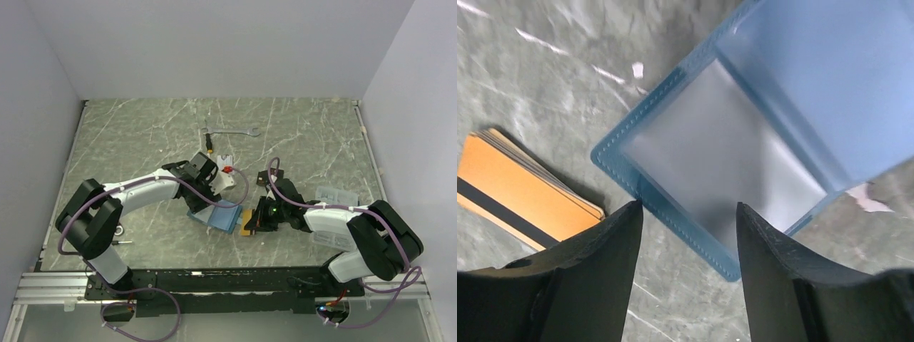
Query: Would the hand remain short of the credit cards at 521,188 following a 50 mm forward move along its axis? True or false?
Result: false
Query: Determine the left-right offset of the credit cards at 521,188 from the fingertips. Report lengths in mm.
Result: left: 100 mm
